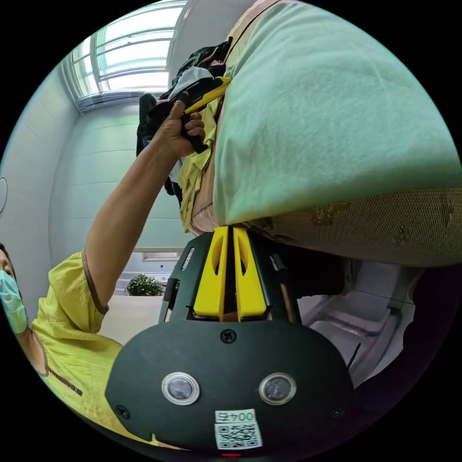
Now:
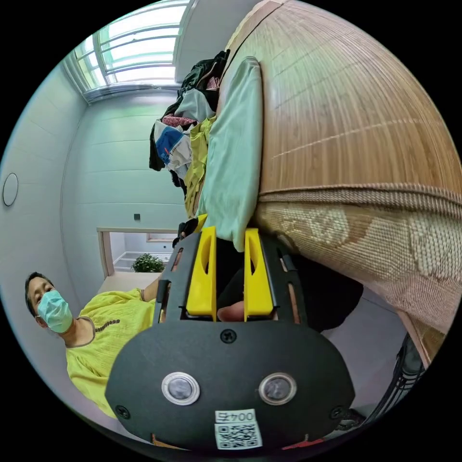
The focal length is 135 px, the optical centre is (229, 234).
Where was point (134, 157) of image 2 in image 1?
[125, 167]
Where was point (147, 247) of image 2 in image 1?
[142, 266]
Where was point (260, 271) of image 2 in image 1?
moved
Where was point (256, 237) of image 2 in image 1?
moved
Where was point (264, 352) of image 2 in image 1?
on the gripper
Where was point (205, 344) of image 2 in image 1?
on the gripper
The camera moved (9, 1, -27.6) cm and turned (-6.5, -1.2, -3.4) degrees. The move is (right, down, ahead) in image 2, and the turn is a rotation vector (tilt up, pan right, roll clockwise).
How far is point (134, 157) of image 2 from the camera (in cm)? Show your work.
In image 1: (125, 167)
Lens distortion: too large to triangulate
Estimated depth ≈ 184.0 cm
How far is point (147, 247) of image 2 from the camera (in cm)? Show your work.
In image 1: (142, 266)
Lens distortion: too large to triangulate
Estimated depth ≈ 424.6 cm
